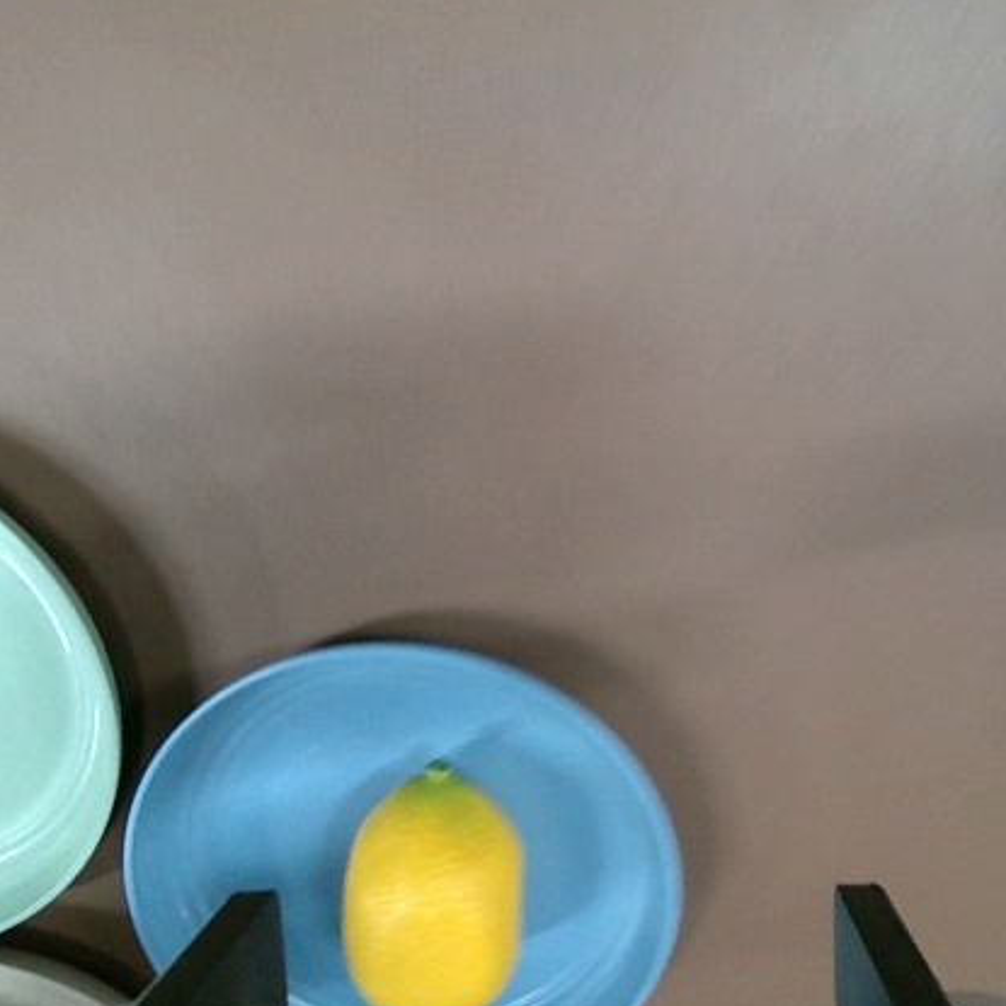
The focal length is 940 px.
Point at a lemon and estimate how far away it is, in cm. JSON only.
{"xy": [432, 883], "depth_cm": 30.3}
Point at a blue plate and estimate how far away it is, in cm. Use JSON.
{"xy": [255, 798], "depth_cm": 34.4}
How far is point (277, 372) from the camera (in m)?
0.30
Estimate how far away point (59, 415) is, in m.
0.30
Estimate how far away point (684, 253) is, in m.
0.29
